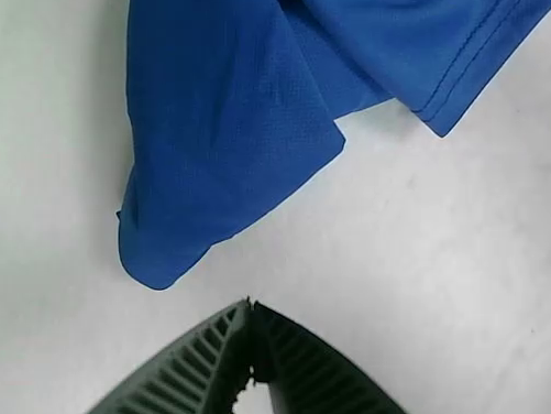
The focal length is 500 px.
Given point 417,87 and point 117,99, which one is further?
point 117,99

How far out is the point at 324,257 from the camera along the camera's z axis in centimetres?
23.5

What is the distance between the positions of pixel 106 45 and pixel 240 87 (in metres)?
0.097

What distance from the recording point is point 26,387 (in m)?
0.266

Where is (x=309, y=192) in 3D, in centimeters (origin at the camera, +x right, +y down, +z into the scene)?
(1.6, -0.7, 23.3)

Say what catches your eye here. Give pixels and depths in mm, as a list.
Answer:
- blue shirt (291, 80): 178 mm

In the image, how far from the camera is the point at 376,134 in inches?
8.89

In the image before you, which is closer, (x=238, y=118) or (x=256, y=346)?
(x=256, y=346)

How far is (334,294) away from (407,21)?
12.3 centimetres

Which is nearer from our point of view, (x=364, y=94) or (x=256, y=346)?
(x=256, y=346)

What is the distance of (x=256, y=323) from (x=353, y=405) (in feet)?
0.121

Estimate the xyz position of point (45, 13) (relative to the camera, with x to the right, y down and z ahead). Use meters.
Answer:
(-0.111, -0.093, 0.246)

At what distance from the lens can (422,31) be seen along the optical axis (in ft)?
0.612

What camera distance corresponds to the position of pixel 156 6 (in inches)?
7.56

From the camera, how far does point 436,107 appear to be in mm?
200

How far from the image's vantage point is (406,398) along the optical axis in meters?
0.235

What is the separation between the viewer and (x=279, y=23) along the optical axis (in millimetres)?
178

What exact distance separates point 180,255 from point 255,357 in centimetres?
10.2
